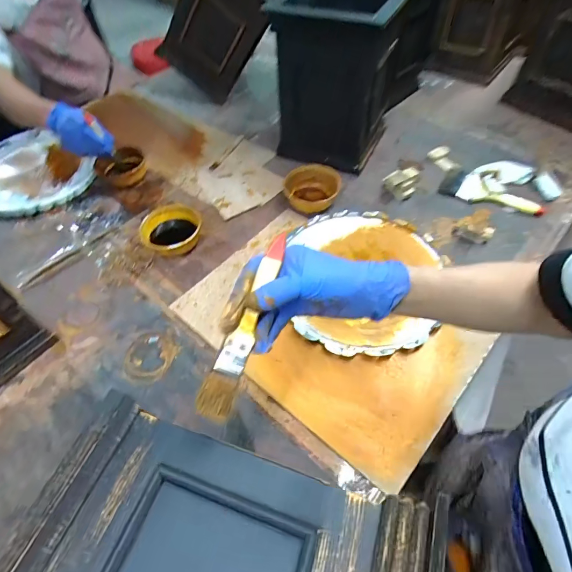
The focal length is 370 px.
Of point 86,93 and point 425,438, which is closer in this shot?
point 425,438

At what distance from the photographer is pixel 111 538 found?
283 millimetres

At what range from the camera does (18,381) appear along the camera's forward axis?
0.574 m

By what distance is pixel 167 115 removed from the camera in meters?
0.978

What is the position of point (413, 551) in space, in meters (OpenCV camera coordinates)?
(0.090, 0.189, 0.265)

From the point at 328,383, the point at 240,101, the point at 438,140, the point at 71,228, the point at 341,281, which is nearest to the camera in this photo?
the point at 341,281

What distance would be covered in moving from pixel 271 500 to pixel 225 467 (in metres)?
0.046

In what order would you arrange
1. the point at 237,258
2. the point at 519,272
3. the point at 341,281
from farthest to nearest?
the point at 237,258, the point at 519,272, the point at 341,281

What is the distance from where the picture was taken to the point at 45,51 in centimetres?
101.8

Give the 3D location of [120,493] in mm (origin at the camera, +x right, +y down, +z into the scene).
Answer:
(-133, 168, 301)

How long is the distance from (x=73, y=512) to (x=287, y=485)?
168 millimetres

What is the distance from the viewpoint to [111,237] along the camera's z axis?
758 mm

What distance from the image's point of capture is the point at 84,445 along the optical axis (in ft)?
1.036

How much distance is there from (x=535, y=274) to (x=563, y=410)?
153 millimetres

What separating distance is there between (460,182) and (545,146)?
0.281m

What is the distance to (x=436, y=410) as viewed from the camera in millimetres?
520

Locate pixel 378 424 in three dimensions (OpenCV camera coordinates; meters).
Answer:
(0.127, 0.190, 0.513)

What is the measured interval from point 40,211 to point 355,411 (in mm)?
770

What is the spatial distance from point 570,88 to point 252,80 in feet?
2.566

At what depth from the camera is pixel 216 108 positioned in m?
1.024

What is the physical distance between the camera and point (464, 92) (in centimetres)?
94.5

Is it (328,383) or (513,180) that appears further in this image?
(513,180)
